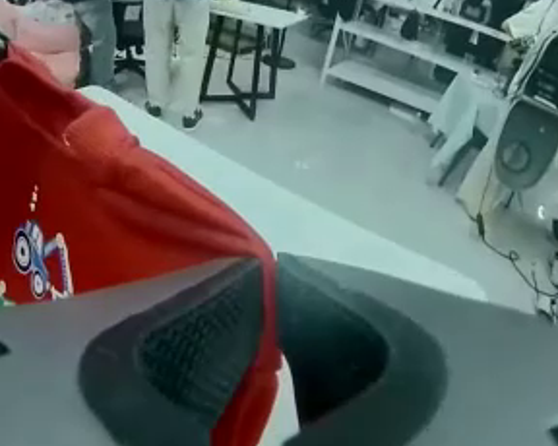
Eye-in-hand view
sensor-to-point (227, 121) distance	6.4ft
measured depth of point (260, 156)	5.8ft
depth separation point (341, 115) to point (396, 78)	1.5ft
point (43, 16) z distance from camera	7.1ft
distant one of point (446, 206), point (314, 90)	Point (314, 90)
distance from point (227, 121) to point (43, 16)	9.1ft
Euclidean distance point (314, 90) to point (396, 78)	3.3ft
